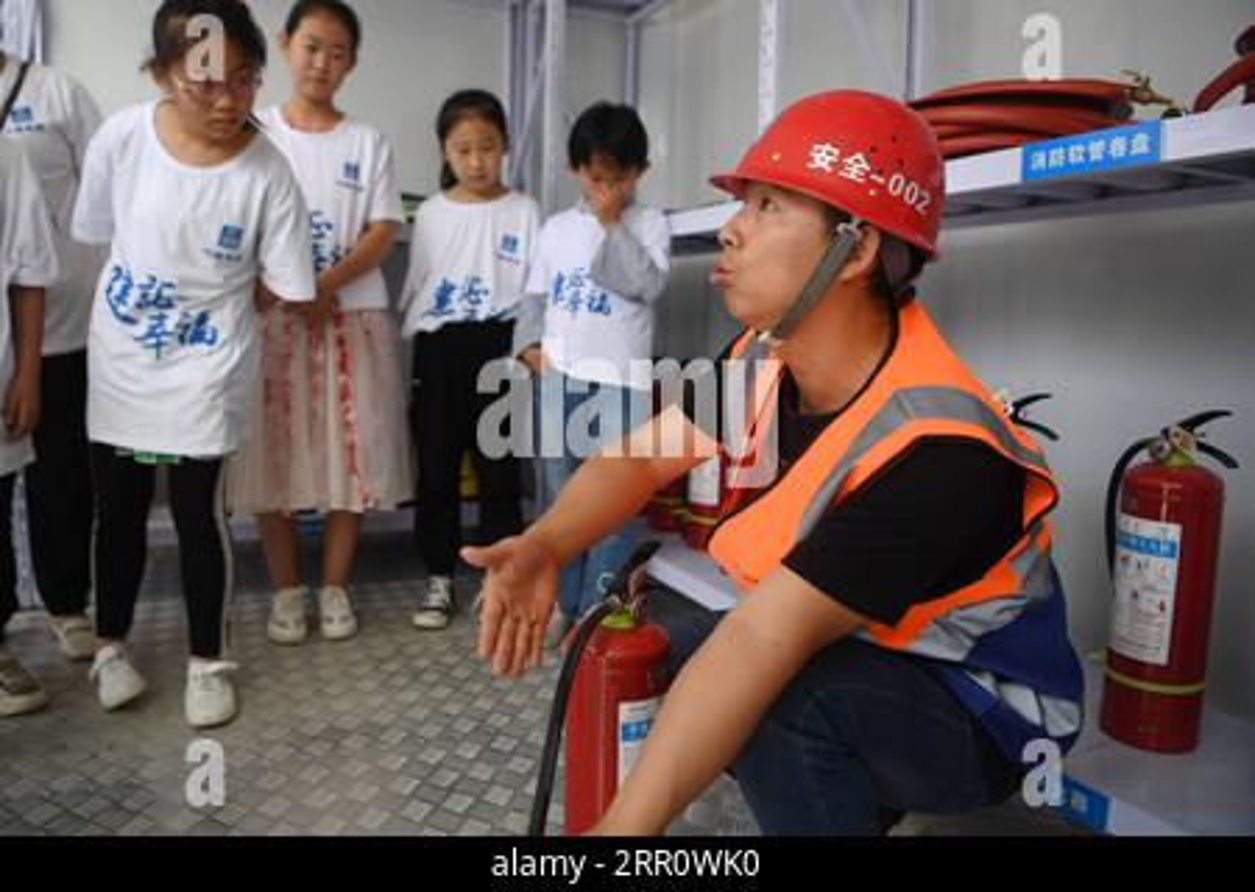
At what distance from the camera does the orange safety vest appear? No need to be exact. Spell it out.
Answer:
one hundred fifty-two centimetres
How far away from the viewer does the red hard hat near (x=854, y=163) sit? No need to be exact. Spell it out.
Answer:
one hundred fifty-four centimetres
whats closer to the camera the eyeglasses or the child in white t-shirt near (x=464, y=335)
Answer:
the eyeglasses
Tell me how far into the scene the spot at (x=294, y=483) sits, measured from the camera. No need to be exact. Spell it out.
Answer:
three hundred thirteen centimetres
